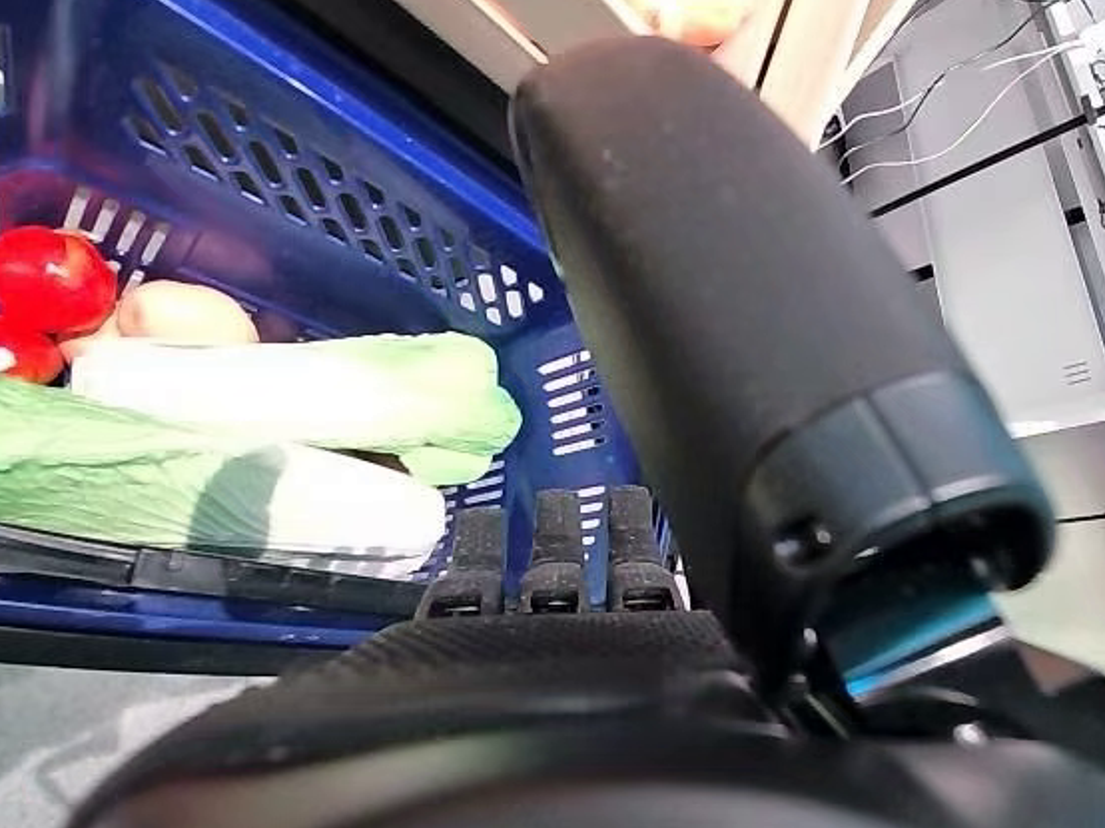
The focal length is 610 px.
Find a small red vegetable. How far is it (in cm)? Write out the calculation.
Position in the image: (44, 278)
Edge pixels: (52, 230), (52, 334)
Apparent size = 334 − 230 = 104 px
True size ≈ 6.9 cm
Depth = focal length × true size ÷ apparent size = 610 × 6.9 ÷ 104 = 40.5 cm
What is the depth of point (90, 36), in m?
0.293
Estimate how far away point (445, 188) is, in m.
0.405
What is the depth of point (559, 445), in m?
0.520
